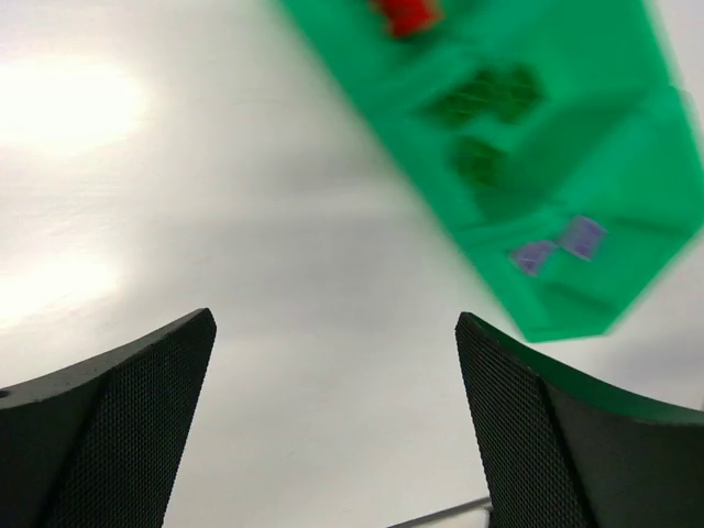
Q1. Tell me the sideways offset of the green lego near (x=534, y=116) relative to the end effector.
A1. Right: 14.9 cm.

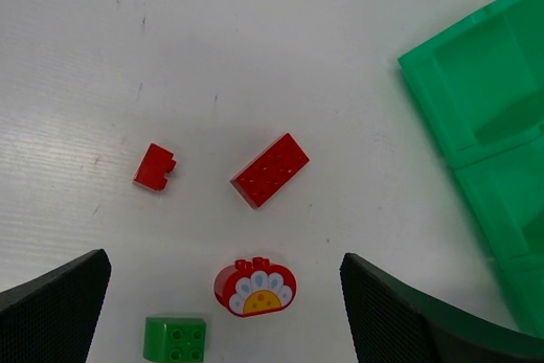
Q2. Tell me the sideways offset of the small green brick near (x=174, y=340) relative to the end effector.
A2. Left: 4.6 cm.

